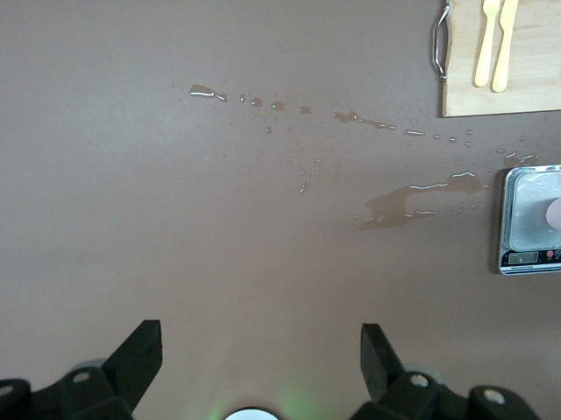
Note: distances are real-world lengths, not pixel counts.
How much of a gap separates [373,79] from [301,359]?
549 mm

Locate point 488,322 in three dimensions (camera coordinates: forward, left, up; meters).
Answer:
(0.679, -0.414, -0.220)

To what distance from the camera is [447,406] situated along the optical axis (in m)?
0.100

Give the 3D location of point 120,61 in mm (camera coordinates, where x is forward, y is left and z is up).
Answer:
(559, 270, 253)

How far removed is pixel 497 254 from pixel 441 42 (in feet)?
1.320

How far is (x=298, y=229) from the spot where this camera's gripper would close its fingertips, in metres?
0.468

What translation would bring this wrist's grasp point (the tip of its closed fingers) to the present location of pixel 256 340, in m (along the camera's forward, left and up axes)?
(0.512, 0.043, -0.192)

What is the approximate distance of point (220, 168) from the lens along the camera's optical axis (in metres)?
0.602

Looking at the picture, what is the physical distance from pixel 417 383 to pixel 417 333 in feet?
2.127

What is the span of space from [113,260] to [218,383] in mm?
328

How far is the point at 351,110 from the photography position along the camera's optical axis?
0.585 metres

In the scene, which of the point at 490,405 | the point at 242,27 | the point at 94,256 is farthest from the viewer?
the point at 94,256

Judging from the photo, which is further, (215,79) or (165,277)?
(165,277)

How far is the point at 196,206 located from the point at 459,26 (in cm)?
53.7

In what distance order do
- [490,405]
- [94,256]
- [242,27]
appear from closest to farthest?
[490,405] < [242,27] < [94,256]

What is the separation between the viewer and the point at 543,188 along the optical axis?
58.1 centimetres

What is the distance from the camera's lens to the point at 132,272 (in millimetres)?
640

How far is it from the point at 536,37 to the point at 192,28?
56.5cm

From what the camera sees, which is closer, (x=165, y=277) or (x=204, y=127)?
(x=204, y=127)

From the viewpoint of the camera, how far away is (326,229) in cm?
63.0

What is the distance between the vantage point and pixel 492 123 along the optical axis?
59.5 centimetres

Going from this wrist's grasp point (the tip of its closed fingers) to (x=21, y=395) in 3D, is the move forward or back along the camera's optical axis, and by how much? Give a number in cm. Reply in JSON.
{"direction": "back", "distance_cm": 6.7}

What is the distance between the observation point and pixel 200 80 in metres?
0.569

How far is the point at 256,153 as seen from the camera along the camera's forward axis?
1.960 feet

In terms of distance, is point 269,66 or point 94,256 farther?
point 94,256

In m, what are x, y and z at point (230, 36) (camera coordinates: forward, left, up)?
(0.555, 0.087, 0.292)

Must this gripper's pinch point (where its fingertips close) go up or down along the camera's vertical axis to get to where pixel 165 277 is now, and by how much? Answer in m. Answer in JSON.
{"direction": "down", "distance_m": 0.060}
